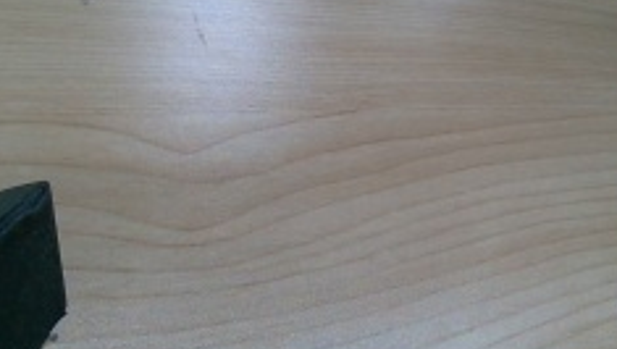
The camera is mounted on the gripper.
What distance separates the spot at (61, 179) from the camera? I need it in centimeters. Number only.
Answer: 13.4
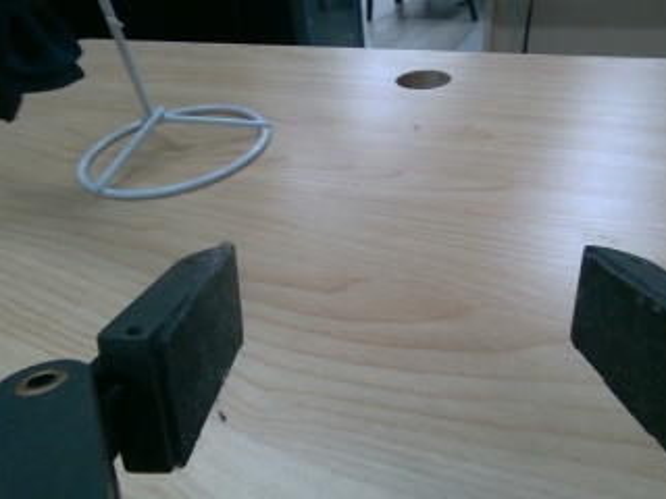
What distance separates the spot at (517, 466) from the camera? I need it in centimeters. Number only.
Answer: 13.8
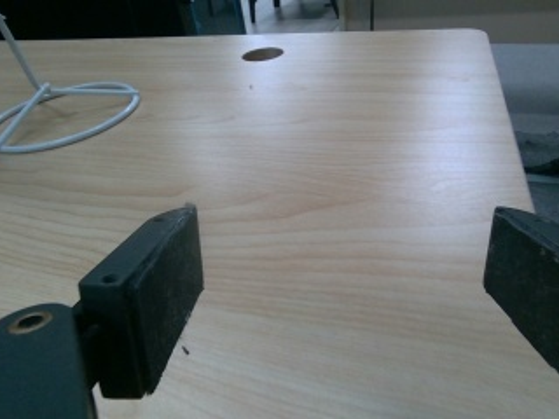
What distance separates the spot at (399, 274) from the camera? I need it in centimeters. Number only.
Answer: 17.4
